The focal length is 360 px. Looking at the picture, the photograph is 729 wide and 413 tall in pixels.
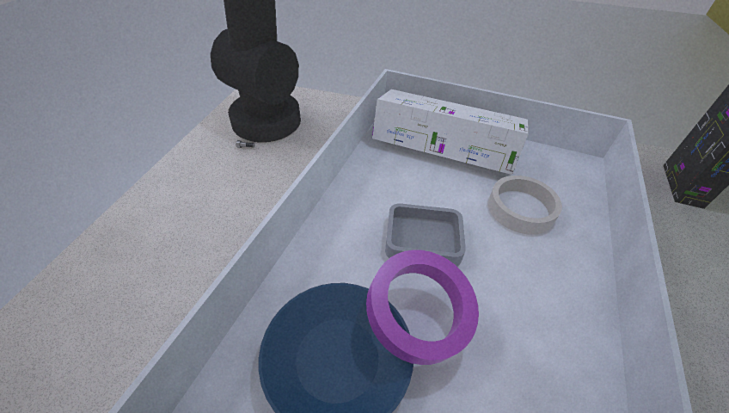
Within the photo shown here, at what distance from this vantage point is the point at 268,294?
409 millimetres

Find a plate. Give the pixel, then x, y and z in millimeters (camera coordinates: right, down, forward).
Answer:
(330, 355), at (-34, 149, 359)

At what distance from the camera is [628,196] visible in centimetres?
46.6

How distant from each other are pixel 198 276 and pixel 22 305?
0.602 feet

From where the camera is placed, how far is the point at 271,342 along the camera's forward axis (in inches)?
13.77

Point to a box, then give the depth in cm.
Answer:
(450, 130), 53.7 cm

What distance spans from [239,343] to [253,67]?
37.1 centimetres

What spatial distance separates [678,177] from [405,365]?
0.517 m

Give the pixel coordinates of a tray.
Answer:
(425, 231)

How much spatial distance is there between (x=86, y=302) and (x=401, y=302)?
13.82 inches

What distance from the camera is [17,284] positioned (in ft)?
4.668

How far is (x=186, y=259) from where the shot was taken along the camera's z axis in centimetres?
44.2

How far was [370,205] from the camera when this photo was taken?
0.510 m

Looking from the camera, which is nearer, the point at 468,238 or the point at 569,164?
the point at 468,238

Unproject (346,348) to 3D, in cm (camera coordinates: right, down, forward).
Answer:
(-1.9, 14.4, 36.4)

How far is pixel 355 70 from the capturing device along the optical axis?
2.749 meters

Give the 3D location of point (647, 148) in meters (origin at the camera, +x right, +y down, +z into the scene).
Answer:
(0.494, -0.101, 0.626)

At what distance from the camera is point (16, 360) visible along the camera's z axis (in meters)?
0.355

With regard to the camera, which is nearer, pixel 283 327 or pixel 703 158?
pixel 283 327

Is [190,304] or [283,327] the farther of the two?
[190,304]
